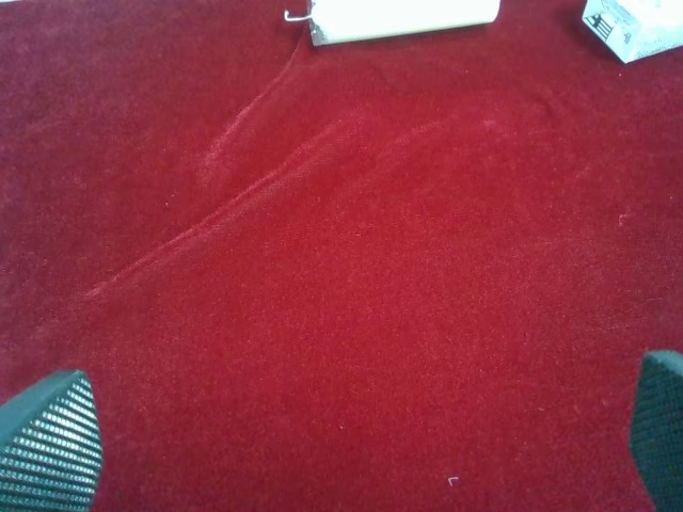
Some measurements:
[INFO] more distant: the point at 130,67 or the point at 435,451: The point at 130,67.
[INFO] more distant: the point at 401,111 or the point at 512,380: The point at 401,111.
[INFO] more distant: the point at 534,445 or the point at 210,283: The point at 210,283.
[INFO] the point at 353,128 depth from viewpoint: 497 mm.
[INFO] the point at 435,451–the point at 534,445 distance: 54 mm.
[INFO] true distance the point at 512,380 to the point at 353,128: 225 mm.
